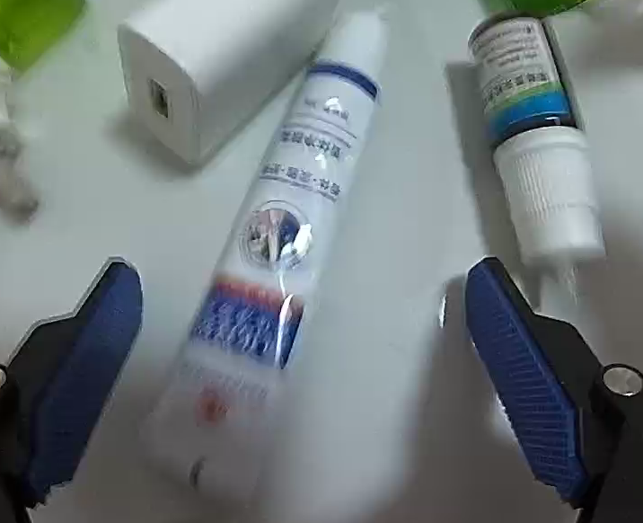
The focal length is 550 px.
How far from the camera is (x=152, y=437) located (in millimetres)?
109

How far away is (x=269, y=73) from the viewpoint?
0.393 feet

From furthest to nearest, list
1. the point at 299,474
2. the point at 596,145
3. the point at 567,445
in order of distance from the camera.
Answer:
the point at 596,145 > the point at 299,474 > the point at 567,445

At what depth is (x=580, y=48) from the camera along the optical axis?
5.55 inches

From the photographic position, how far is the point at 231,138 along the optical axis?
0.13 meters

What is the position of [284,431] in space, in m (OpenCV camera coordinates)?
(-0.008, 0.037, 0.116)

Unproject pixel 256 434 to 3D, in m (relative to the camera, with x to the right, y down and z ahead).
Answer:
(-0.013, 0.036, 0.108)

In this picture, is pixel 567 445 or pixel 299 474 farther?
pixel 299 474

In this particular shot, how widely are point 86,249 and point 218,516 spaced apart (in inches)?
2.67

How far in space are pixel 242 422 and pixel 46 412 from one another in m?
0.04

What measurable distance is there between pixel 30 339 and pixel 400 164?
0.297 ft

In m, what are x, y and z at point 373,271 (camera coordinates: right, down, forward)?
(0.012, 0.002, 0.125)

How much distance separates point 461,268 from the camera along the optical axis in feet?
0.41

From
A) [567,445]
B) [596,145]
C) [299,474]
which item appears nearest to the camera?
[567,445]

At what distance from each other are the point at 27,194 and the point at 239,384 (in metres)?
0.07

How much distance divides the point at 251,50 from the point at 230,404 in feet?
0.23

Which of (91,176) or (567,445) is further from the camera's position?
(91,176)

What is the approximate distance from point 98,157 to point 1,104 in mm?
29

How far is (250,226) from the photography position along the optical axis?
11.6 cm

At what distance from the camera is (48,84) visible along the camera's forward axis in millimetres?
130

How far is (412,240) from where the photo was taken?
0.13 metres

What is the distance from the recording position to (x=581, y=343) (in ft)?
0.29
